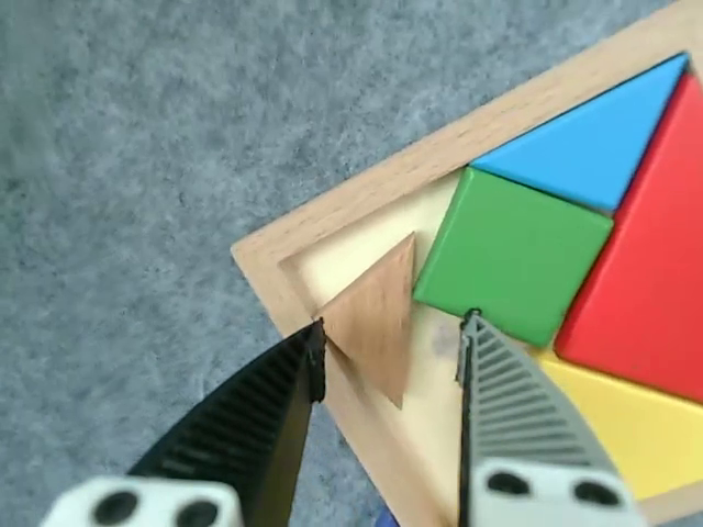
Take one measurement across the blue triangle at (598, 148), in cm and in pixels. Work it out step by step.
Physical span ≈ 2.2 cm
Edge pixels: (577, 106), (622, 193)
Span in pixels = √((622 - 577)² + (193 - 106)²) = 98 px
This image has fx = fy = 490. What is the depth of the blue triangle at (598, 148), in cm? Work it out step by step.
Distance = focal length × physical span / span in pixels = 490 × 2.2 / 98 = 11.0 cm
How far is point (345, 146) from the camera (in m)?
0.13
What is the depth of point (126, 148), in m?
0.14
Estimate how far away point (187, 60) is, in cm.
12.7
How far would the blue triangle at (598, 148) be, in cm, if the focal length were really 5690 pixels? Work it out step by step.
Distance = focal length × physical span / span in pixels = 5690 × 2.2 / 98 = 127.7 cm
